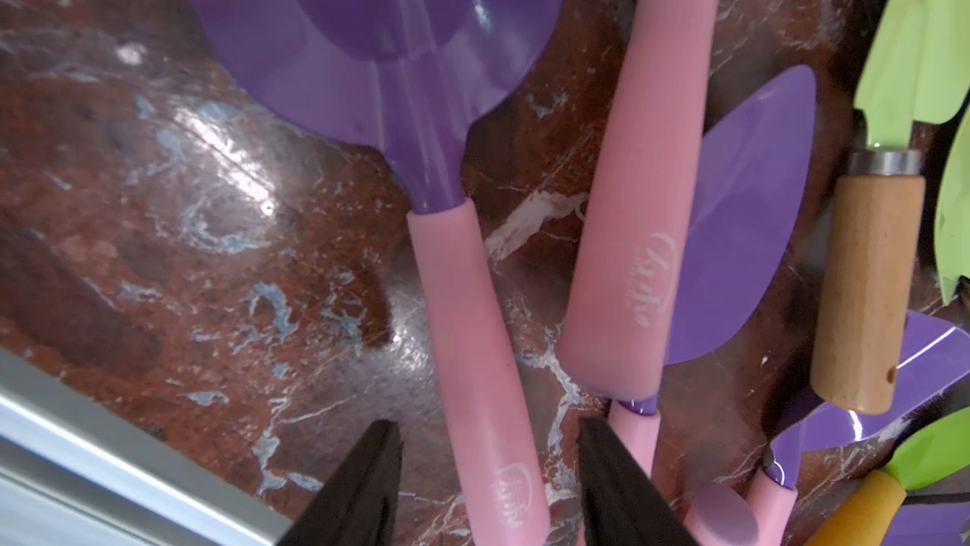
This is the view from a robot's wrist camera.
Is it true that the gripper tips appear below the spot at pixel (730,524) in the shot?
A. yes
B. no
B
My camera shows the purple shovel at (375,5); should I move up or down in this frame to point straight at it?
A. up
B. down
A
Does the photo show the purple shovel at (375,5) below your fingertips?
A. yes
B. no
B
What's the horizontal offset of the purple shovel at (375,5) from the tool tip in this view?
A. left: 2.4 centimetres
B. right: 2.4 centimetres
A
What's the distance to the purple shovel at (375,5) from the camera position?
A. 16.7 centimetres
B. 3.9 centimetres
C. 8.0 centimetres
C
